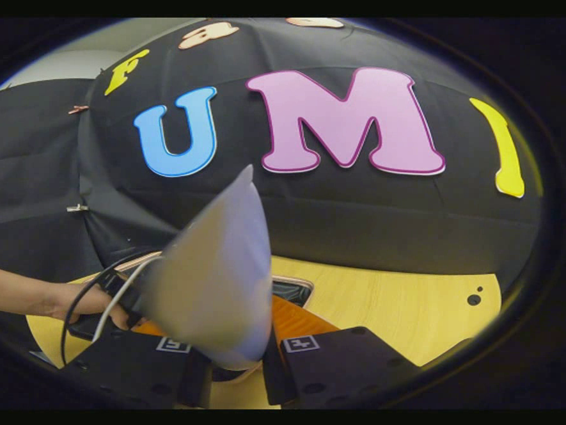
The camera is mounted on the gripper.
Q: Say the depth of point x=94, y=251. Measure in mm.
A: Around 545 mm.
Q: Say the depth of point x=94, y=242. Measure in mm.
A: Around 527 mm.
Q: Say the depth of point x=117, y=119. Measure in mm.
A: Around 406 mm.
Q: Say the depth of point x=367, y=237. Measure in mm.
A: Around 400 mm.
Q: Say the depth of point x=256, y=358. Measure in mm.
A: Around 63 mm.
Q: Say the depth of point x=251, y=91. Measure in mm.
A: Around 338 mm.
